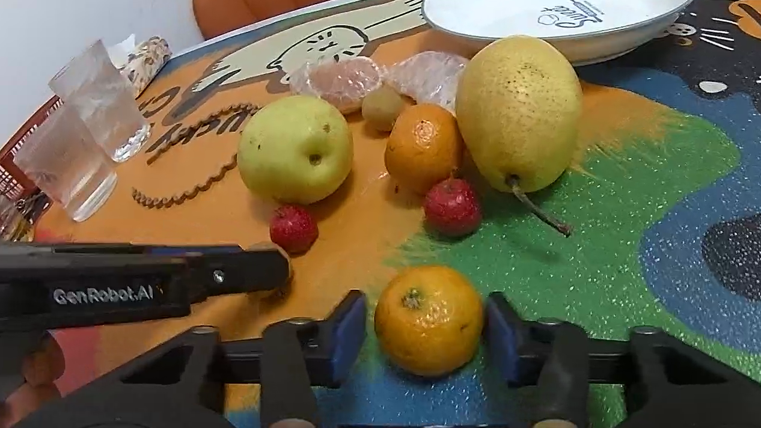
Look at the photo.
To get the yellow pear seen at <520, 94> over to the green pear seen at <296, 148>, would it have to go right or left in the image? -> left
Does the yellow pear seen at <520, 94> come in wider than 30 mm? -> yes
